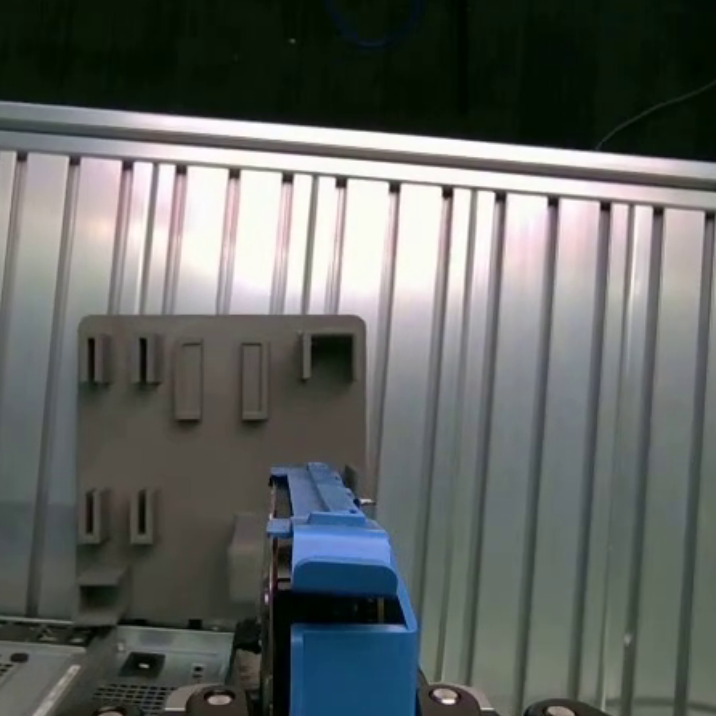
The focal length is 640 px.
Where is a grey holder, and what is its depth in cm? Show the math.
Location: (193, 403)
Edges: (223, 317), (223, 618)
Size in pixels = 618 - 317 = 301 px
Real size ~ 21.7 cm
Depth = focal length * real size / size in pixels = 640 * 21.7 / 301 = 46.1 cm
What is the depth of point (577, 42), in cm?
130.2
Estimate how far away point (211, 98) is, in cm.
129.3
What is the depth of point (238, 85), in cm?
129.4
